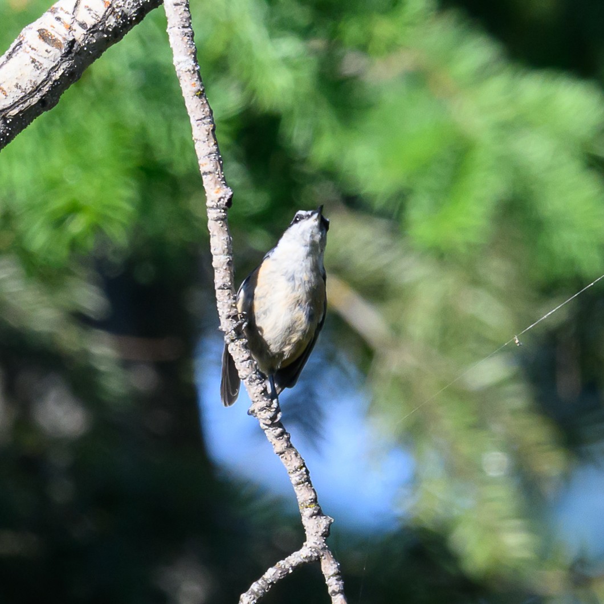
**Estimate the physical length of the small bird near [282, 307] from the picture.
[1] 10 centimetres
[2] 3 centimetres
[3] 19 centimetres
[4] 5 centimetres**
1

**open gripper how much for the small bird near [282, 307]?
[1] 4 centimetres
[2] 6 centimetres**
1

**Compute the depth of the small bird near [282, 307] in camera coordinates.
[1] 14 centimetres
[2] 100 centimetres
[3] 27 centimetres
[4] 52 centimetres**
4

